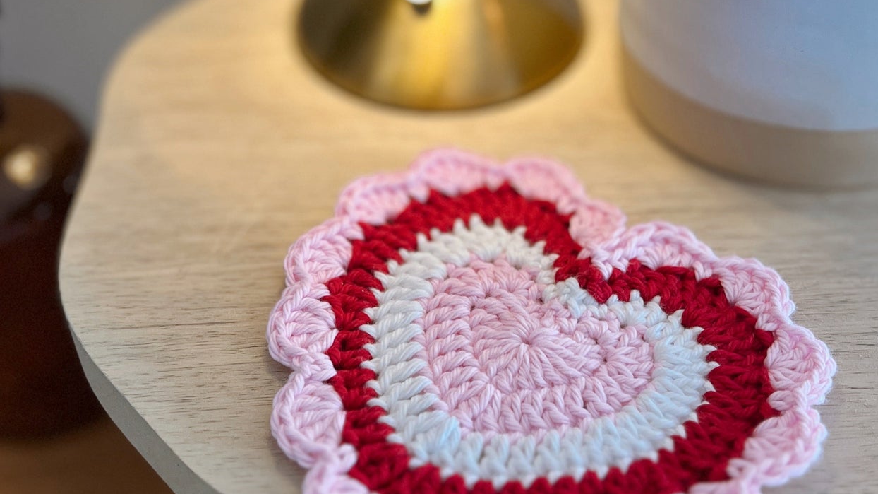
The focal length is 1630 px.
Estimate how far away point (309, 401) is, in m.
0.461
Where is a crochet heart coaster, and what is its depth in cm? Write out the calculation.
Location: (532, 375)
Opposite edges: (268, 337), (817, 418)
Span in pixels = sqrt((817 - 268)^2 + (418 - 337)^2) = 555 px
Physical span ≈ 16.0 cm
Depth = focal length * physical span / span in pixels = 1630 * 16.0 / 555 = 47.0 cm
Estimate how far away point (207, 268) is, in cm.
51.1
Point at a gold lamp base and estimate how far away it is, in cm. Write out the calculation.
Location: (440, 15)
Opposite edges: (301, 15), (579, 18)
Span in pixels = sqrt((579 - 301)^2 + (18 - 15)^2) = 278 px
Physical span ≈ 9.7 cm
Depth = focal length * physical span / span in pixels = 1630 * 9.7 / 278 = 56.9 cm
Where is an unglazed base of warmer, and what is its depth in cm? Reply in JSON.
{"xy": [788, 142], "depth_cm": 52.1}
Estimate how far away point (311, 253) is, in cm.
50.0
